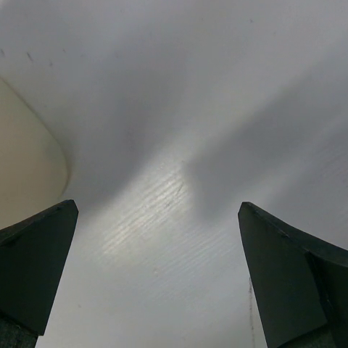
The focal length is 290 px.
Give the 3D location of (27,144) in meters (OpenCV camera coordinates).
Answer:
(-0.125, -0.026, 0.239)

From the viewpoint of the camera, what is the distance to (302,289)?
0.08 m

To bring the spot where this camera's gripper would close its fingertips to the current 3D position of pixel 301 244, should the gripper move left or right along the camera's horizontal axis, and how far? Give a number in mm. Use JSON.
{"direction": "right", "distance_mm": 49}

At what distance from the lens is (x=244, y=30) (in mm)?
226

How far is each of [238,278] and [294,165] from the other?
0.347 ft

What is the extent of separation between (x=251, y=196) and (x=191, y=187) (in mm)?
50

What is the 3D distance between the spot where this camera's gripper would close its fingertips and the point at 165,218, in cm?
11.0

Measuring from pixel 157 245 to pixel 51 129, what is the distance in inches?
6.17

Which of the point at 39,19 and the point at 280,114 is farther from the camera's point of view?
the point at 39,19

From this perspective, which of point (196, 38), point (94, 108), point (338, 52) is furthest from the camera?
point (94, 108)

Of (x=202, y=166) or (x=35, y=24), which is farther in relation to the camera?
(x=35, y=24)

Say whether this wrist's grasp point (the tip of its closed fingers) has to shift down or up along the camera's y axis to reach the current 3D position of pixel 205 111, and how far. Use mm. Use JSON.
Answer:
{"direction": "up", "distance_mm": 71}

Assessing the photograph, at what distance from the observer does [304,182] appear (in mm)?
222

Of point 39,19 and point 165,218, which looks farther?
point 39,19

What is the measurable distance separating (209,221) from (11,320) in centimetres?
17.6

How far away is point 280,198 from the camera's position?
0.23 metres

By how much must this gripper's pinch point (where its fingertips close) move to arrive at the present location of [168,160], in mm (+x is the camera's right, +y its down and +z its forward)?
(4, -30, 103)

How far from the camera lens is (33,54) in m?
0.28

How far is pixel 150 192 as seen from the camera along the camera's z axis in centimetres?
25.9

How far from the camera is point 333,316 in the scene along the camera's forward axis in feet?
0.21

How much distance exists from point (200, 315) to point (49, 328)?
0.17 meters

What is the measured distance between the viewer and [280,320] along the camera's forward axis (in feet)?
0.31

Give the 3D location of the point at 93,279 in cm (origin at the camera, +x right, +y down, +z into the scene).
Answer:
(-8.1, 10.6, 28.3)

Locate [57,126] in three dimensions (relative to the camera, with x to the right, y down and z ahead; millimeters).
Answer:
(-117, -48, 283)

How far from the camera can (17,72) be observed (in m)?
0.29

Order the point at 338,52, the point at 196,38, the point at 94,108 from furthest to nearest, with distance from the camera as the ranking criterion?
the point at 94,108, the point at 196,38, the point at 338,52

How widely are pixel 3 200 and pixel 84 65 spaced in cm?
14.4
